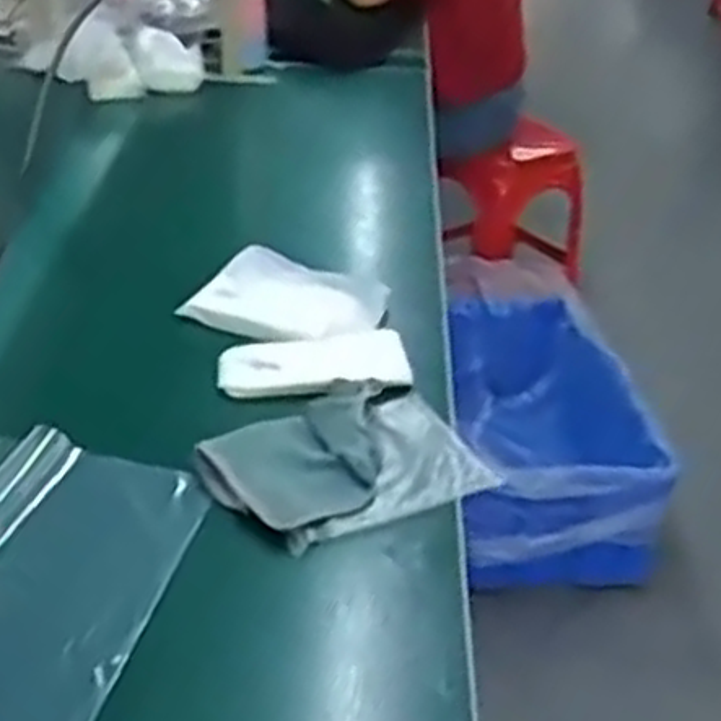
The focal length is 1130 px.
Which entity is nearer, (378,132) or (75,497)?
(75,497)

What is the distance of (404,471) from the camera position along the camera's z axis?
1.020 metres

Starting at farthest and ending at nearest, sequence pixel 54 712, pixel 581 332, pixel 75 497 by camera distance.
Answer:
pixel 581 332 → pixel 75 497 → pixel 54 712

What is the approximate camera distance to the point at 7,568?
0.879 meters

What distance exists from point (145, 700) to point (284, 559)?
171mm

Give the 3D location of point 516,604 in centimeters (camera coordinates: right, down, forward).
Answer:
(27.0, 42.3, 200.9)

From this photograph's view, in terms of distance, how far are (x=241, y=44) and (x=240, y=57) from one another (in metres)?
0.022

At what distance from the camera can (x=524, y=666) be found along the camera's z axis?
6.642 ft

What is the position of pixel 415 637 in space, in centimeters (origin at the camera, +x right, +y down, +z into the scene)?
(4.1, 20.8, 87.0)

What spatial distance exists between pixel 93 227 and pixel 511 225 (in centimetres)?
114.9

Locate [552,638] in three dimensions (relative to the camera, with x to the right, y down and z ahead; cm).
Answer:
(33.5, 48.7, 203.8)

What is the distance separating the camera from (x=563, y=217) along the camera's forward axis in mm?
2666

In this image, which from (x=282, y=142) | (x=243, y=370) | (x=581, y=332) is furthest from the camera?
(x=581, y=332)

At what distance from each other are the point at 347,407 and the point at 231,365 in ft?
0.449

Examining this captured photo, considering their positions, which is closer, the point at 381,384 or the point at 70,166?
the point at 381,384

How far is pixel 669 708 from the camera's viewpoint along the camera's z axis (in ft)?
6.873

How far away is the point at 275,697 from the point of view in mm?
814

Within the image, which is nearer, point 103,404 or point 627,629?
point 103,404

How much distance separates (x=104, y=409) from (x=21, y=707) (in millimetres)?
662

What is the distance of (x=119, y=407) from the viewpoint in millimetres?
1390

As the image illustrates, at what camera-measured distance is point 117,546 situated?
36.43 inches

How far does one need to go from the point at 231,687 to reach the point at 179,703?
3.9 cm

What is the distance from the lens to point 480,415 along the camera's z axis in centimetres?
238.7
